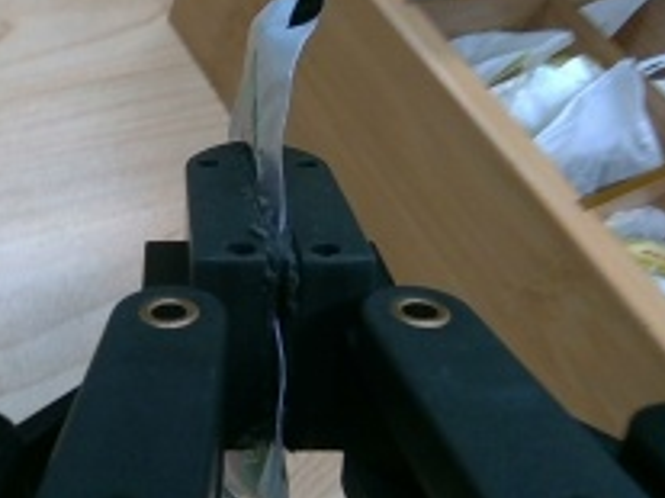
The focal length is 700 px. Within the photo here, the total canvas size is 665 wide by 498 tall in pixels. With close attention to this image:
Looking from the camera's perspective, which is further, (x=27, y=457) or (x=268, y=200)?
(x=268, y=200)

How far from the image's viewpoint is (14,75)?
210 mm

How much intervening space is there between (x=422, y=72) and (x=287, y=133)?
59 millimetres

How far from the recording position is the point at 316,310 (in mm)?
87

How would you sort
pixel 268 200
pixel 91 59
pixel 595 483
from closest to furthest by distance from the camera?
pixel 595 483 → pixel 268 200 → pixel 91 59

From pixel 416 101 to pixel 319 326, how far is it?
0.363 ft

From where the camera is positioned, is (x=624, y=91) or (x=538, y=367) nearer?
(x=538, y=367)

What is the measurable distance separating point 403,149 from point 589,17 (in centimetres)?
10.4

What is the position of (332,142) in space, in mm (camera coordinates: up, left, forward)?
(32, 1, 211)

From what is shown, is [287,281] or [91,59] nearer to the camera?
[287,281]

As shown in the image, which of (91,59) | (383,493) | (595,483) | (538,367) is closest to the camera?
(595,483)

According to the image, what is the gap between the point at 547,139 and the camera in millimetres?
199

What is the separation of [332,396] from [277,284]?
0.02 m

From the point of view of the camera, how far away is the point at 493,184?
175mm

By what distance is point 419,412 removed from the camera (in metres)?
0.07

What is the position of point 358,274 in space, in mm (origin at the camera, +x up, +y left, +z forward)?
(-3, -3, 87)

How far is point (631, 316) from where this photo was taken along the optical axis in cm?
16.0

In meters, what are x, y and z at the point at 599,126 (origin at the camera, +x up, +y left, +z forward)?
(0.034, -0.072, 0.208)

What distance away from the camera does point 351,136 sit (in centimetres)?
20.5

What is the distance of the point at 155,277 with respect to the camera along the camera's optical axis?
3.76 inches

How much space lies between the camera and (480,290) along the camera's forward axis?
18.7 centimetres

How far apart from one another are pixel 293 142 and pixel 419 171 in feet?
0.17

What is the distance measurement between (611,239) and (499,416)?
11.5 centimetres
